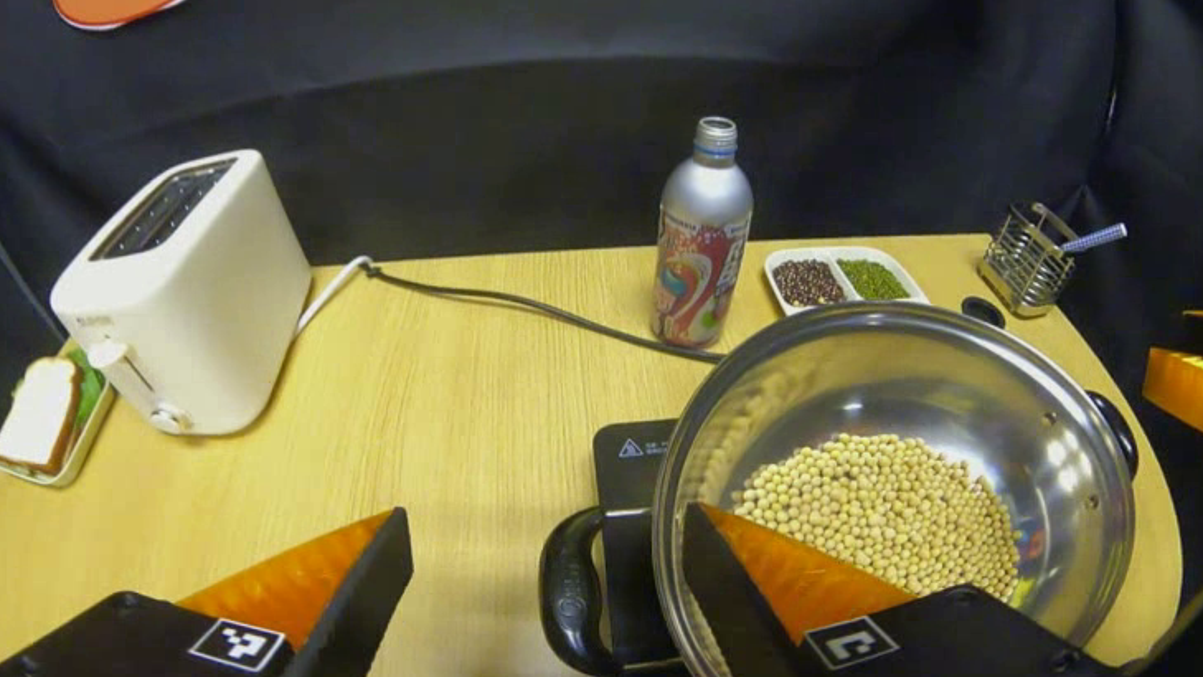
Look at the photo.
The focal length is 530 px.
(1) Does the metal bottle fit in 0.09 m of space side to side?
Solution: yep
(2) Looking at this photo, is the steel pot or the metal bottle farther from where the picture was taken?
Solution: the metal bottle
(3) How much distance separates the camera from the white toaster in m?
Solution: 0.268 m
